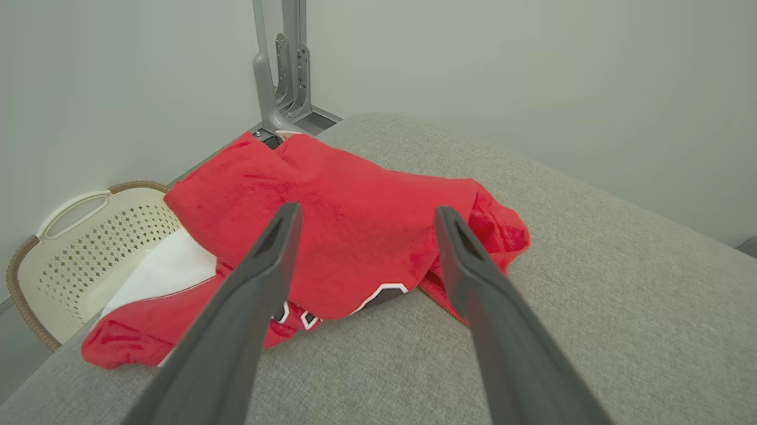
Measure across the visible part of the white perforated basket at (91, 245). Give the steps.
Physical span: about 25.2 cm
Edge pixels: (23, 317), (152, 182)
Apparent span = sqrt((152 - 23)^2 + (317 - 182)^2) = 187 px
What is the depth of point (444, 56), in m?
0.615
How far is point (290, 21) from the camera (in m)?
0.752
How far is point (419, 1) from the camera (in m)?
0.580
